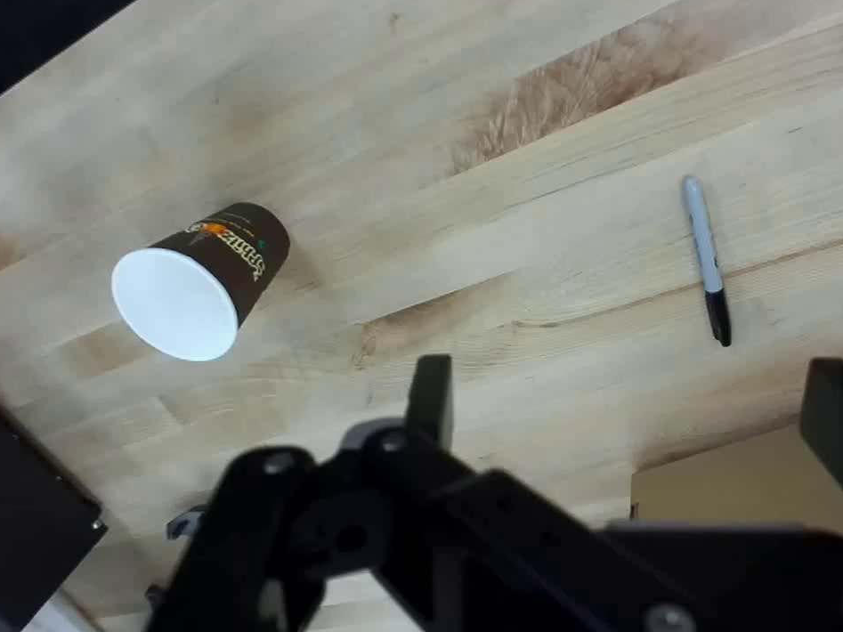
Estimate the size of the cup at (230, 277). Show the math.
True span ≈ 12.0 cm
Opposite edges: (129, 325), (287, 251)
Span in pixels = sqrt((287 - 129)^2 + (325 - 251)^2) = 174 px
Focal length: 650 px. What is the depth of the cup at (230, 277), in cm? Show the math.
Depth = focal length * true span / span in pixels = 650 * 12.0 / 174 = 44.8 cm
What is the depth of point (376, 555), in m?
0.116
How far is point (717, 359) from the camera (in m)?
0.512
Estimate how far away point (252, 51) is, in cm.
44.4
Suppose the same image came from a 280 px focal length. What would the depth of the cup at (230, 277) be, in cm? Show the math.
Depth = focal length * true span / span in pixels = 280 * 12.0 / 174 = 19.3 cm
